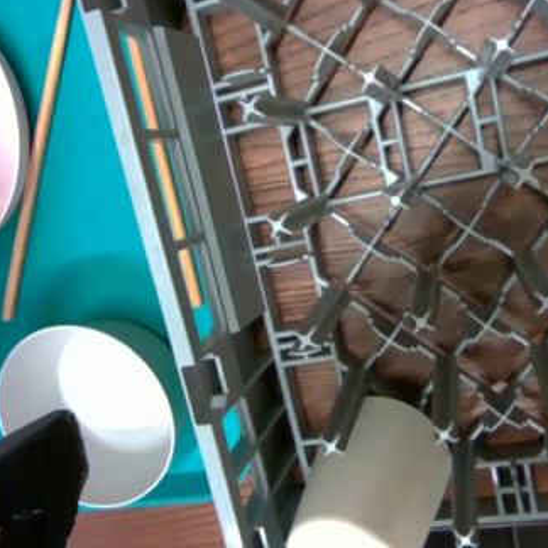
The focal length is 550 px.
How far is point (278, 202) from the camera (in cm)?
32.4
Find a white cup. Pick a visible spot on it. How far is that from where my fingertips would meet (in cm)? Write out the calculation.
Where the fingertips would meet: pixel (342, 442), depth ~ 9.5 cm
White cup: pixel (376, 481), depth ~ 25.3 cm
Ahead = object depth - fingertip depth = 25.3 - 9.5 = 15.8 cm
Right of the fingertips ~ 1.5 cm
Down from the fingertips ~ 7.6 cm
Straight-line distance = sqrt(ahead**2 + right**2 + down**2) = sqrt(15.8**2 + 1.5**2 + 7.6**2) = 17.6 cm
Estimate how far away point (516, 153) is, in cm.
28.6
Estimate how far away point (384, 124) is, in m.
0.30
